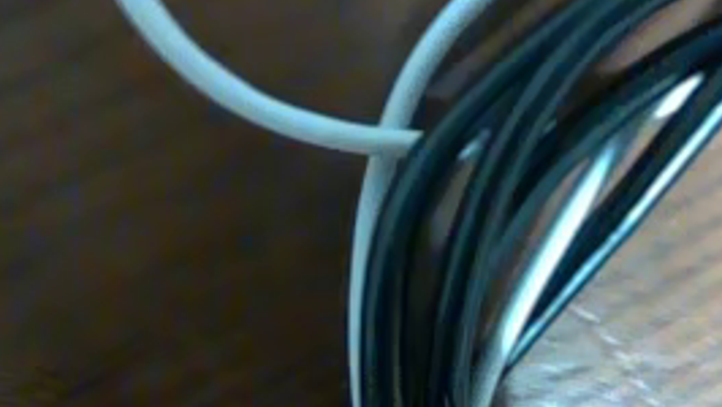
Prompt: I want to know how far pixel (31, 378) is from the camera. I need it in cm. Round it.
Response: around 9cm

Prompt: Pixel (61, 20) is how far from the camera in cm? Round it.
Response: around 9cm

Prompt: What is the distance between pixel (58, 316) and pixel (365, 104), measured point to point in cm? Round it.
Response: around 4cm

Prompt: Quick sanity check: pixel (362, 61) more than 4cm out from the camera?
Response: yes

